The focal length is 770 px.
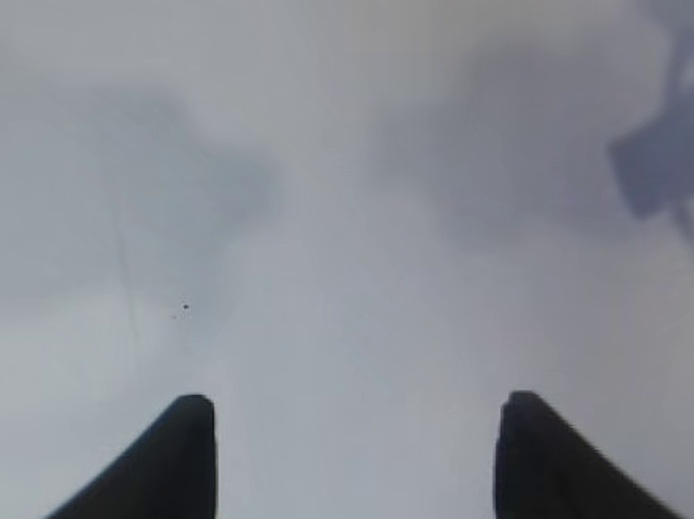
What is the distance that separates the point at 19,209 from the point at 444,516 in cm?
16.2

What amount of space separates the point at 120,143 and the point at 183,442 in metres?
0.152

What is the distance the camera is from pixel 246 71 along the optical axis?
236 mm

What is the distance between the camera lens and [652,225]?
25.6 centimetres

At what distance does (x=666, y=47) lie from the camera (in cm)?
25.4

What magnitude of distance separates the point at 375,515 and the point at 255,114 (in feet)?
0.433

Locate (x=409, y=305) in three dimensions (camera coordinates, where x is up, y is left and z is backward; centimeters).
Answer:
(-1.5, -2.0, -24.6)

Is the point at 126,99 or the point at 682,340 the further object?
the point at 682,340

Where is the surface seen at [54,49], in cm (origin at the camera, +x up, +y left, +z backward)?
(6.2, 8.7, -22.9)

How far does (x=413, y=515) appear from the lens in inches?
9.85

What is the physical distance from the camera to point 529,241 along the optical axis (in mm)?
251

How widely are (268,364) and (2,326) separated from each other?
79 millimetres

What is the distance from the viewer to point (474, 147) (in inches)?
9.72

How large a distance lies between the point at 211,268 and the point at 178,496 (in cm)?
14.5

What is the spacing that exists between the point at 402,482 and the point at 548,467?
0.161 metres

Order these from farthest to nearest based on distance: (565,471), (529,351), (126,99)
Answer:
(529,351)
(126,99)
(565,471)

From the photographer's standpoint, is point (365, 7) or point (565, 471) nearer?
point (565, 471)

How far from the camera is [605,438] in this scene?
0.258 meters

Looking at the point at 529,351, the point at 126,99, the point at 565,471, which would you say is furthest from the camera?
the point at 529,351

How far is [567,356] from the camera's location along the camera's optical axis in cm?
25.4

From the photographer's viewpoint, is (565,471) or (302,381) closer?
(565,471)

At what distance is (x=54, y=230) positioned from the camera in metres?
0.232

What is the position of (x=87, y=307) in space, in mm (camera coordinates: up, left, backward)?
(-14, 78, -234)
